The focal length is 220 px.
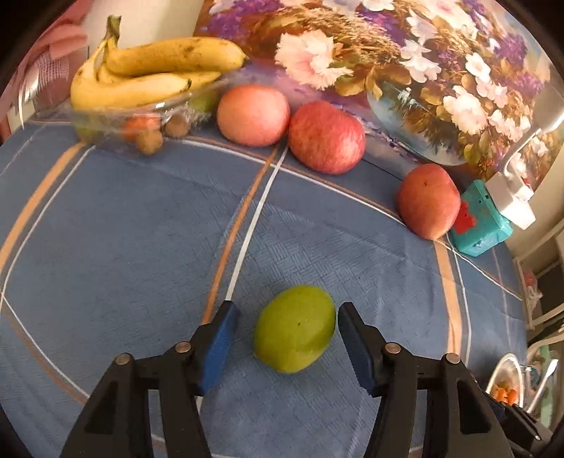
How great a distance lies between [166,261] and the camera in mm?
121

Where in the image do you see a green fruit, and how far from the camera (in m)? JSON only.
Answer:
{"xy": [294, 329], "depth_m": 0.092}

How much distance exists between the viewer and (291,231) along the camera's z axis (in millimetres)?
154

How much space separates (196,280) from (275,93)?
17.4 cm

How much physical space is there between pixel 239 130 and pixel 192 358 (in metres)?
0.182

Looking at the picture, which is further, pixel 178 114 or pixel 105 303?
pixel 178 114

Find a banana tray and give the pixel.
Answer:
(116,116)

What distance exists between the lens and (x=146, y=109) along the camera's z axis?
113 millimetres

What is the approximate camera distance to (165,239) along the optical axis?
0.127m

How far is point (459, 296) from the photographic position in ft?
0.576

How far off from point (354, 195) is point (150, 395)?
0.745 ft

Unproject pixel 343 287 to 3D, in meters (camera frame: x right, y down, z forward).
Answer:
(0.040, 0.028, 0.144)

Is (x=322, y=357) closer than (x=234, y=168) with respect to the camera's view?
Yes

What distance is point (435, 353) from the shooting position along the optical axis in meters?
0.135

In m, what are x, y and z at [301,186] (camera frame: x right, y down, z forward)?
(0.014, -0.052, 0.181)

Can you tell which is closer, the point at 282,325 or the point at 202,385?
the point at 202,385

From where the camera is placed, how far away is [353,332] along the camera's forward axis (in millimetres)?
90

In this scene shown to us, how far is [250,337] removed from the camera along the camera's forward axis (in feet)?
0.377

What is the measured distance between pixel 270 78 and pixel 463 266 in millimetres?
328
